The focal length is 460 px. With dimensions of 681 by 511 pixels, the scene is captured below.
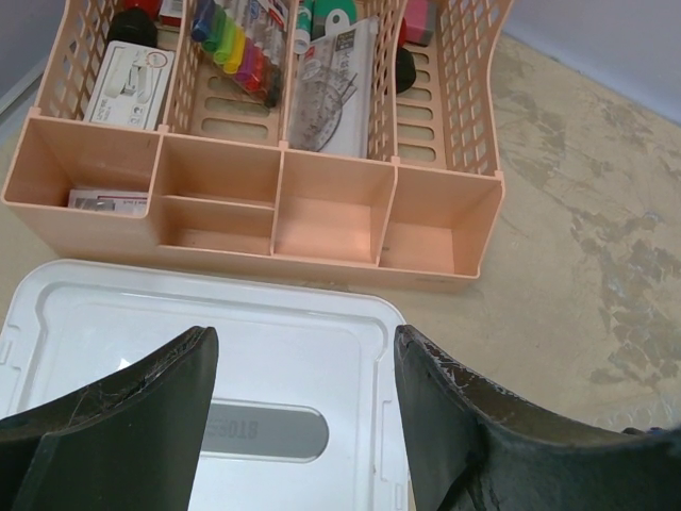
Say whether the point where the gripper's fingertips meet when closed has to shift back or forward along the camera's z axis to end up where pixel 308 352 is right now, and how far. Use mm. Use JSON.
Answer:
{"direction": "forward", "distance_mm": 190}

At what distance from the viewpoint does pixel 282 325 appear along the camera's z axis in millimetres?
342

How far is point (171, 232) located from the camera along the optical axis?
0.346 m

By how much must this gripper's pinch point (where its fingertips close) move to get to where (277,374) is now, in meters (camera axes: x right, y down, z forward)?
(-0.034, 0.059, 0.180)

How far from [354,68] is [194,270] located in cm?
22.3

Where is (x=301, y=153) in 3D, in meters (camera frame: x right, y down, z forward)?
(-0.027, -0.069, 0.311)

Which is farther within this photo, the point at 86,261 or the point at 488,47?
the point at 488,47

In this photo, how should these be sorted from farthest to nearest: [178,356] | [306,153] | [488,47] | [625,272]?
[625,272] → [488,47] → [306,153] → [178,356]

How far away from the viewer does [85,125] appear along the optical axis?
28.9 cm

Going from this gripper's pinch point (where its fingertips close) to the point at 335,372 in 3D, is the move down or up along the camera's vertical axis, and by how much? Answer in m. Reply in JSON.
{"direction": "down", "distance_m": 0.060}

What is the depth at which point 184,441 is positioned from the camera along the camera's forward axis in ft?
0.362

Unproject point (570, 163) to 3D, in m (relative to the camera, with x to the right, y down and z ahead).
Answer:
(0.238, -0.095, 0.478)

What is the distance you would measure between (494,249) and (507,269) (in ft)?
0.070

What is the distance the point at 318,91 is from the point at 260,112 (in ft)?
0.186

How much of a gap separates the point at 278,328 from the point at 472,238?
0.171 m

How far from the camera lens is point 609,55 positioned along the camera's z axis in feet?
1.730

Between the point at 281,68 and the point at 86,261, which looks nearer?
the point at 86,261

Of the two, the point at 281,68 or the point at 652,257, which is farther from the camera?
the point at 652,257

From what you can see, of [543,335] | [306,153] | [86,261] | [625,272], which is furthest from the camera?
[625,272]

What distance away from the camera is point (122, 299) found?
325 millimetres

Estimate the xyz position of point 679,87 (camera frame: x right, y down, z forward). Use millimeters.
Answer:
(384, -190, 525)

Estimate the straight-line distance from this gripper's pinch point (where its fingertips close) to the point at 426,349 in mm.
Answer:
47

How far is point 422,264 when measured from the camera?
39.7 centimetres

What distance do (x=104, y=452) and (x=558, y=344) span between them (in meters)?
0.402

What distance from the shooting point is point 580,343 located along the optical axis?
1.328ft

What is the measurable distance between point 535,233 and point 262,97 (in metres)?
0.283

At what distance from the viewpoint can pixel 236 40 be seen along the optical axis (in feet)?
1.228
